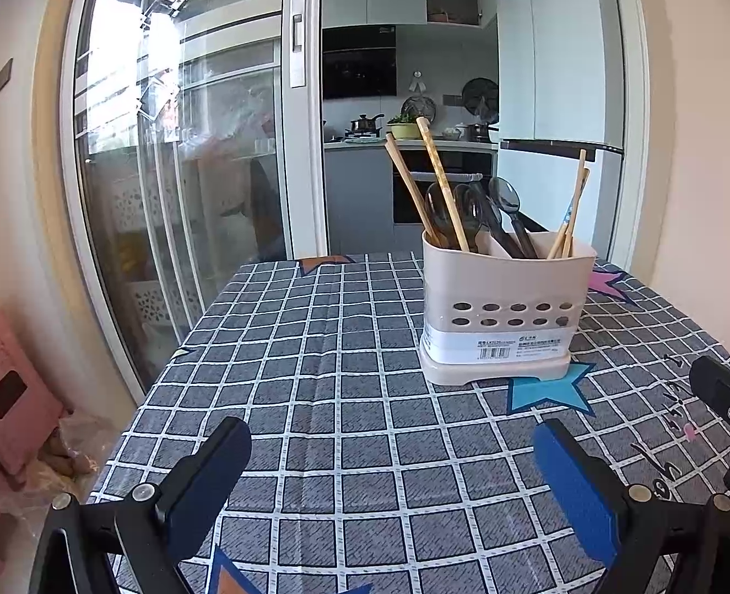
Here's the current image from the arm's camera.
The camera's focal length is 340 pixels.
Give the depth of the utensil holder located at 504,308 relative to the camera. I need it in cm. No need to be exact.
27
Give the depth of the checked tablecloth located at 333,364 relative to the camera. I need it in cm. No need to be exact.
35
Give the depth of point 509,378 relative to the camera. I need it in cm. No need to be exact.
31
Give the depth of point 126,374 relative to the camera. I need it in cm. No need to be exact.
87
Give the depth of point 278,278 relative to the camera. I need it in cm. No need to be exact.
59
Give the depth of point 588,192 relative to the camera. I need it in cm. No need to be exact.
66
